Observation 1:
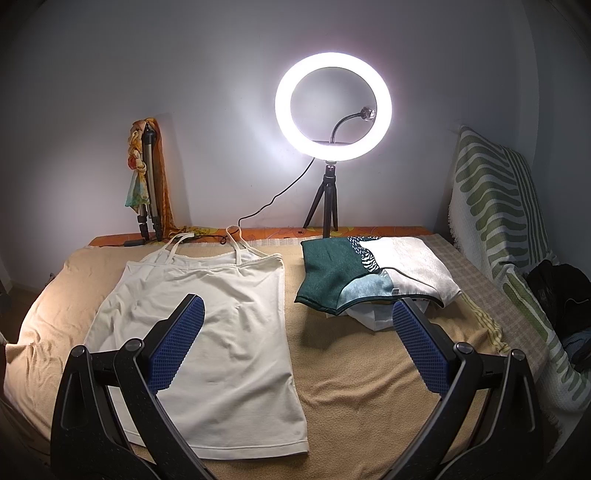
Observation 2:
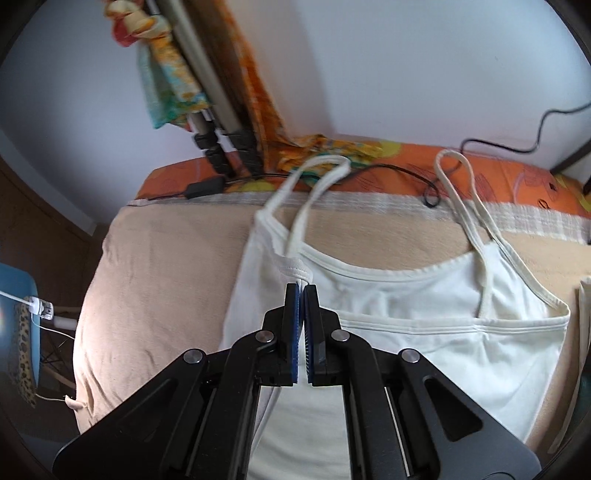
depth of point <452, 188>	0.174 m
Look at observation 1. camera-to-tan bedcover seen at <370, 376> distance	0.277 m
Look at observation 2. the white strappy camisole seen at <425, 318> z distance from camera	0.138 m
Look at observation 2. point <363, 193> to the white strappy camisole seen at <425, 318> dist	0.123 m
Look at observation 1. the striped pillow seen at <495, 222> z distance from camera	0.497 m
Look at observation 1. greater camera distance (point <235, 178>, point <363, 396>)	point <235, 178>
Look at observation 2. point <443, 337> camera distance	0.126 m
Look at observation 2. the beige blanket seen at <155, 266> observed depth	0.234 m
